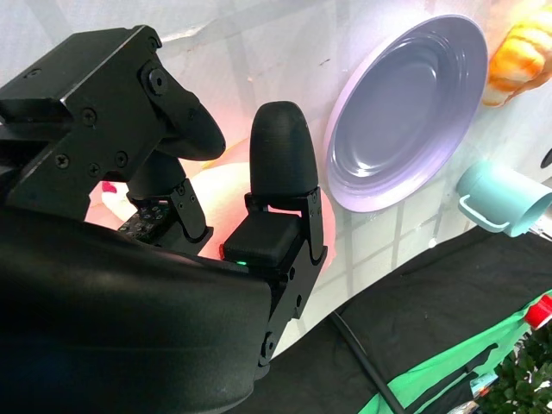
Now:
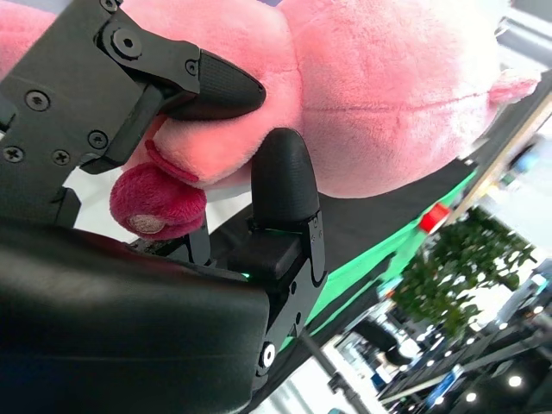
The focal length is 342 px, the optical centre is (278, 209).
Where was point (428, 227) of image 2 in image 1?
[535, 320]
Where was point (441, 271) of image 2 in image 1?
[536, 373]
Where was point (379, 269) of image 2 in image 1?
[476, 361]
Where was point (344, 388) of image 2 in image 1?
out of view
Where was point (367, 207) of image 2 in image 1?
[467, 293]
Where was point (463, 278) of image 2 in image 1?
out of view
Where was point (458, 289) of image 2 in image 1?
out of view
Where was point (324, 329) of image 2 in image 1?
out of view
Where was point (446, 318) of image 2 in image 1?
out of view
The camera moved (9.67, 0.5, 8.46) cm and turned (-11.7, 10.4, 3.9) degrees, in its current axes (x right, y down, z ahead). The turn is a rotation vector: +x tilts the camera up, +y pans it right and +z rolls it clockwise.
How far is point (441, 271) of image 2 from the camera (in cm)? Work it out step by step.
Same point in image 1: (536, 373)
Lens distortion: small
Without the rotation = (536, 373) rotated by (11.7, -10.4, -3.9) degrees = (444, 269)
Disparity in x = 444 - 441 = 3 px, too small to triangulate
Depth by eye ≈ 387.3 cm
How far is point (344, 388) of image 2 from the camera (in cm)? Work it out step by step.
Same point in image 1: out of view, so can't triangulate
Depth by eye ≈ 63.3 cm
